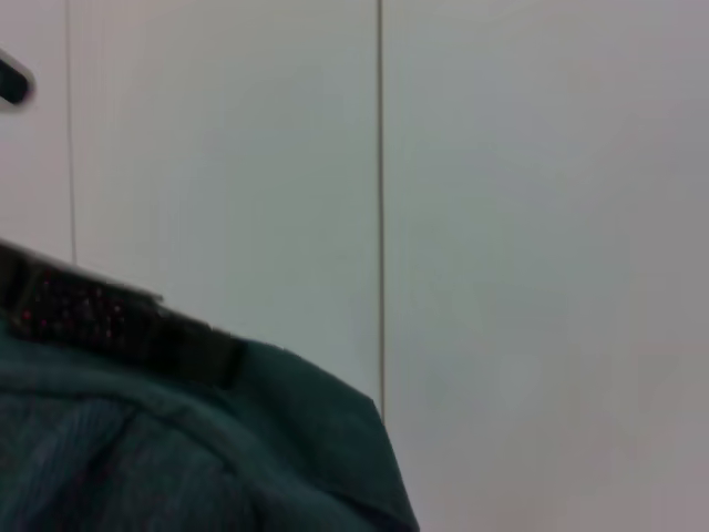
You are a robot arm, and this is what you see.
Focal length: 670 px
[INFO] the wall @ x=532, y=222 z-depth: 386 millimeters
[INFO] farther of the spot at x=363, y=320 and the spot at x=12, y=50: the spot at x=12, y=50
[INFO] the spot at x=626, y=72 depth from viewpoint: 357 millimeters
